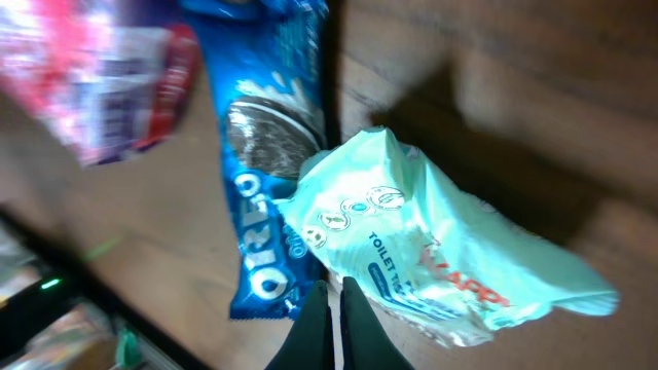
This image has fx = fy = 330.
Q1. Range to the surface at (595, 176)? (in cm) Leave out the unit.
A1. 11.7

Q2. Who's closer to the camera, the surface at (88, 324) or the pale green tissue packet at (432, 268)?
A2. pale green tissue packet at (432, 268)

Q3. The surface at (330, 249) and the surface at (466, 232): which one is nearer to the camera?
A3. surface at (466, 232)

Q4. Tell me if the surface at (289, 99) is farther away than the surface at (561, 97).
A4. yes

